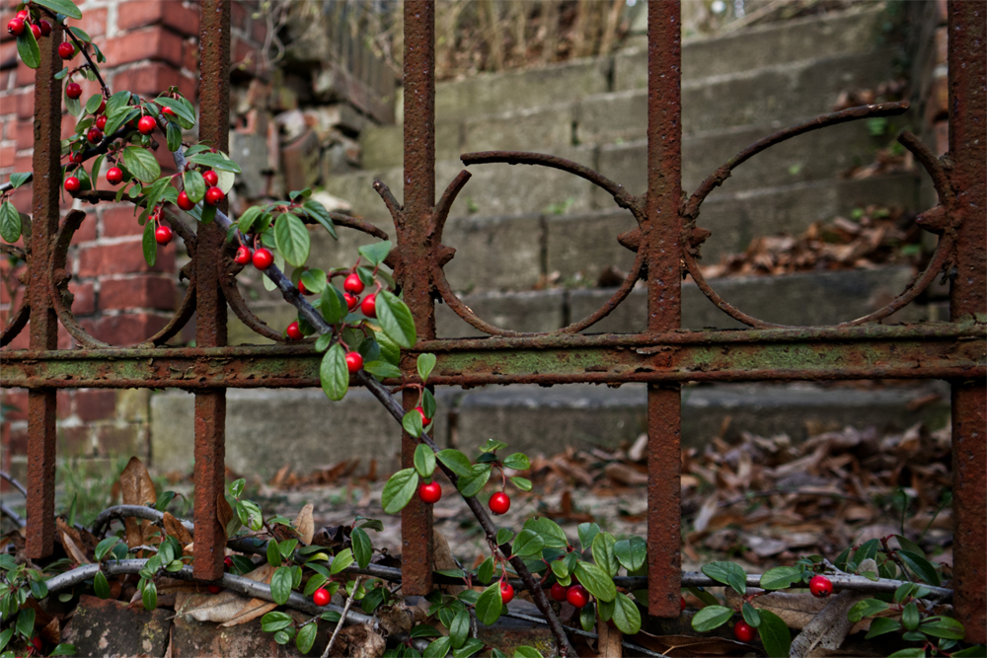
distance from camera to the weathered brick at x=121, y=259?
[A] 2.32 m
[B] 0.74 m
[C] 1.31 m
[C] 1.31 m
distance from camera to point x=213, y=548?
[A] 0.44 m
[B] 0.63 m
[B] 0.63 m
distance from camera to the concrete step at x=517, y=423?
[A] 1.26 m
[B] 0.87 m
[A] 1.26 m
